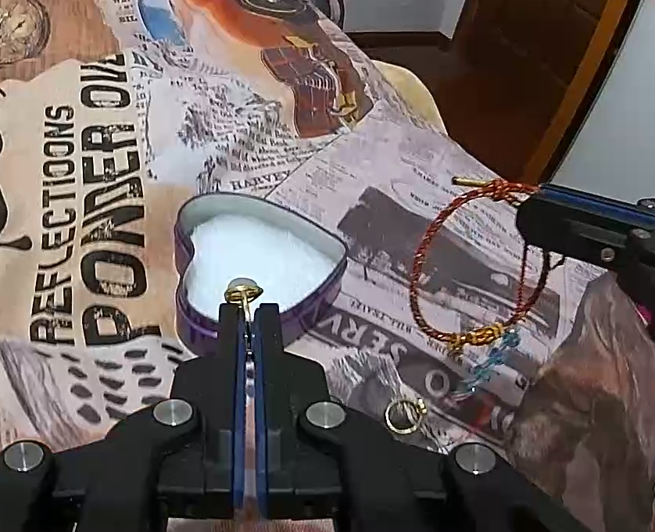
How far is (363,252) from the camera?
0.321 meters

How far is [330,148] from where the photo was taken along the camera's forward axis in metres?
0.396

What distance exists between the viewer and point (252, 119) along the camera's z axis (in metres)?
0.379

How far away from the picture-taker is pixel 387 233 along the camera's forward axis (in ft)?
1.105

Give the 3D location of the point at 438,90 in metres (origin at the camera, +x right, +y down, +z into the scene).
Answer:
(0.485, -0.721, 1.897)

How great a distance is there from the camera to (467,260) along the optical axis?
33.3 cm

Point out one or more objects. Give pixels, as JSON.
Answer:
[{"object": "purple heart-shaped tin", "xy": [259, 269]}]

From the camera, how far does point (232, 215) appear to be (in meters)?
0.294

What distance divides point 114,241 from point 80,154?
9.4cm

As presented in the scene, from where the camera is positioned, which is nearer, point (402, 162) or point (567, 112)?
point (402, 162)

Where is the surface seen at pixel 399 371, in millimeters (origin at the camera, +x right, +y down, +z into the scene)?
(40, 58, 259)

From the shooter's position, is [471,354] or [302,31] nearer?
[471,354]

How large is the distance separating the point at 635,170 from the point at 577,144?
20.1cm

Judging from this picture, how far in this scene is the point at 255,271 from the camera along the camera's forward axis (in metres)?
0.265

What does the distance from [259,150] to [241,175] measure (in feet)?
0.122

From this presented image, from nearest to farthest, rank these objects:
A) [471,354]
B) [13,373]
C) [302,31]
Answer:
[13,373], [471,354], [302,31]

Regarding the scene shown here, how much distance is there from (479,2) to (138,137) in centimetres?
211.3

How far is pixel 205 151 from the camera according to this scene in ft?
1.067
